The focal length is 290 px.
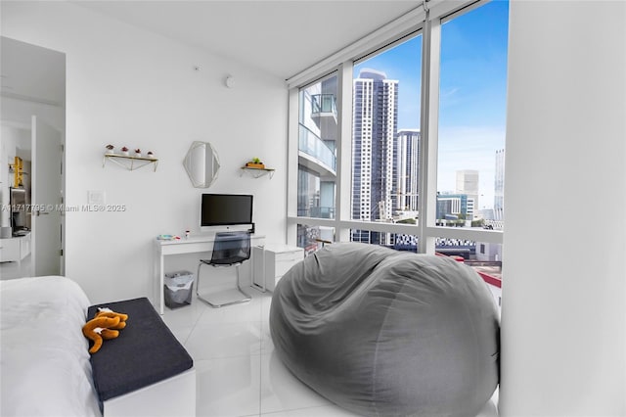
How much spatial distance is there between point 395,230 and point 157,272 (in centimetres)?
267

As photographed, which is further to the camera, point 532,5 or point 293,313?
point 293,313

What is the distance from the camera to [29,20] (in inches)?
101

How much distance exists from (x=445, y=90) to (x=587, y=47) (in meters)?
1.87

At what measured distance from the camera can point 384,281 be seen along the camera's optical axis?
1722 millimetres

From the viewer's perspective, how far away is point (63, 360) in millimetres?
1053

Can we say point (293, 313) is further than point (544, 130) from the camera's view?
Yes

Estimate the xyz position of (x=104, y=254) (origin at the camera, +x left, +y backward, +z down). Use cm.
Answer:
(212, -299, 47)

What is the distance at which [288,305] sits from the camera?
2.20m

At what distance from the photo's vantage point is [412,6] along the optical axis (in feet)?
9.21

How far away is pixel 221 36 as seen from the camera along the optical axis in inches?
131

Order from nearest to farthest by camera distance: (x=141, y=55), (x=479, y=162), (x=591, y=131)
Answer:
1. (x=591, y=131)
2. (x=479, y=162)
3. (x=141, y=55)

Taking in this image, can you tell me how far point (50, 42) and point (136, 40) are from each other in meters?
0.75

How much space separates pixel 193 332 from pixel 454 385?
82.8 inches

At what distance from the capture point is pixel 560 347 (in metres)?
1.20

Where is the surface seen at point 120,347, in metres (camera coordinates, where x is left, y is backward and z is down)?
(0.89, -1.36, 0.65)

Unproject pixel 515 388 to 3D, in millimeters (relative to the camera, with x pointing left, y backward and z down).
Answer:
(-958, -1385, 847)

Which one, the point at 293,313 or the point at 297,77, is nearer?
the point at 293,313

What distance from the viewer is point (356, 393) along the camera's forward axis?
5.01ft

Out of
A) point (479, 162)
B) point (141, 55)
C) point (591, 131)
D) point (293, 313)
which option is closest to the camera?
point (591, 131)

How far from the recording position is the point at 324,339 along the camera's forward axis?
67.9 inches

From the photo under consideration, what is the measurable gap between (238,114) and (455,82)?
2621 mm

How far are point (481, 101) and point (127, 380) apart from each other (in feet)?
10.5
